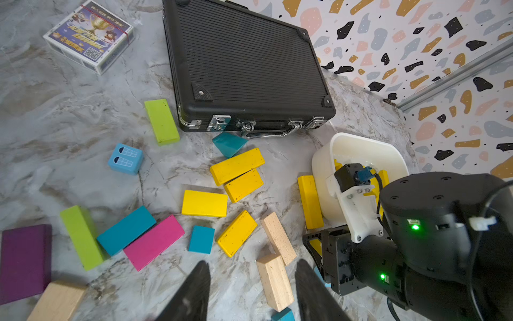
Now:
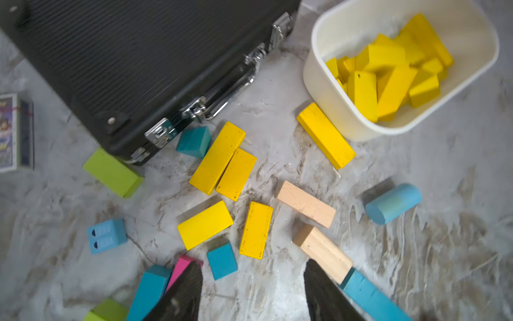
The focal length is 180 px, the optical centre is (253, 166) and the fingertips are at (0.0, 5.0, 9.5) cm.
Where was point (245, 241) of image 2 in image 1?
[227, 236]
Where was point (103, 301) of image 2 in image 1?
[84, 208]
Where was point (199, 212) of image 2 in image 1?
[206, 191]
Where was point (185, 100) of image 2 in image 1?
[246, 116]
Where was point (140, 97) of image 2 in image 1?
[226, 94]
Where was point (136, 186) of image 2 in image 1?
[171, 141]
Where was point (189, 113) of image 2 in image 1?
[242, 125]
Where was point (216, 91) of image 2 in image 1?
[262, 125]
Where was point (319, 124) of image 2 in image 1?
[310, 191]
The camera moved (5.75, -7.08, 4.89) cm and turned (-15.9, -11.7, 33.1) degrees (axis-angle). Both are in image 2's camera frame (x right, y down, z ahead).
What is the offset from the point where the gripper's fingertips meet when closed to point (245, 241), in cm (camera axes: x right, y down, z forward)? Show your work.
Same point in image 1: (227, 236)
Lens distortion: small
With the camera's turn undone = (227, 236) rotated by (15.9, 11.7, -33.1) degrees = (289, 178)
Parallax in y = 178 − 241 = -63 px
Pixels from centre = 178 − 166 = 12 px
Depth = (focal length × move down − pixels from centre × move ahead) / parallax = (180 × (-7.08) − 12 × 4.89) / (-63) = (-1274.4 − 58.68) / (-63) = -1333.08 / (-63) = 21.2 cm
Right of the camera ≈ -0.9 cm
Down from the camera ≈ 8.2 cm
Offset = (right, down, depth) − fingertips = (-0.9, 8.2, 21.2) − (0.0, 5.0, 9.5) = (-0.9, 3.2, 11.7) cm
Would the fingertips close on that exact spot? no
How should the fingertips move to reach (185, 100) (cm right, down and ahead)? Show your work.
Same point in image 1: (246, 116)
Lens distortion: small
With the camera's turn undone = (246, 116) rotated by (15.9, 11.7, -33.1) degrees = (238, 62)
Parallax in x = 238 − 185 = 53 px
Pixels from centre = 238 − 253 = -15 px
Depth = (focal length × move right − pixels from centre × move ahead) / parallax = (180 × 5.75 − (-15) × 4.89) / 53 = (1035 − (-73.35)) / 53 = 1108.35 / 53 = 20.9 cm
Right of the camera ≈ -7.9 cm
Down from the camera ≈ -7.2 cm
Offset = (right, down, depth) − fingertips = (-7.9, -7.2, 20.9) − (0.0, 5.0, 9.5) = (-7.9, -12.2, 11.4) cm
Would the fingertips close on that exact spot? no
